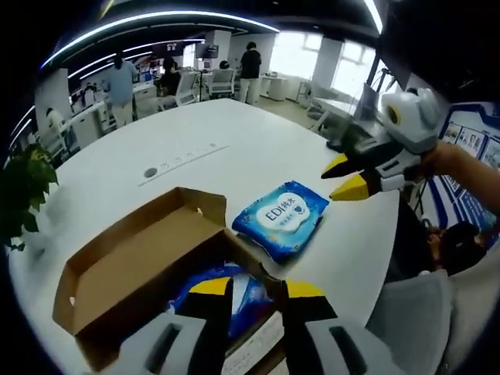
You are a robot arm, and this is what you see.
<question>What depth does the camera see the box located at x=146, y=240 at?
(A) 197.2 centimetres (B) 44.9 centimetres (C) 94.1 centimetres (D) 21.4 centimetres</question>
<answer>(D) 21.4 centimetres</answer>
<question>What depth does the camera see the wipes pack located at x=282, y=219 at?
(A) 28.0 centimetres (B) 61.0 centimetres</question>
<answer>(A) 28.0 centimetres</answer>
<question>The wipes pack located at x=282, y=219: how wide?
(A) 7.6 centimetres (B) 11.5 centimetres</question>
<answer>(B) 11.5 centimetres</answer>
